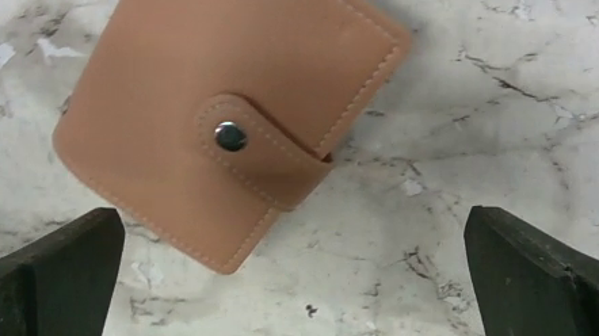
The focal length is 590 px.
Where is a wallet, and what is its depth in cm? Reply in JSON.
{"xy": [247, 54], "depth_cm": 16.2}
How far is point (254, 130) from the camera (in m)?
0.168
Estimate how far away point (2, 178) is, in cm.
23.4
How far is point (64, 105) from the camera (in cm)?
21.1
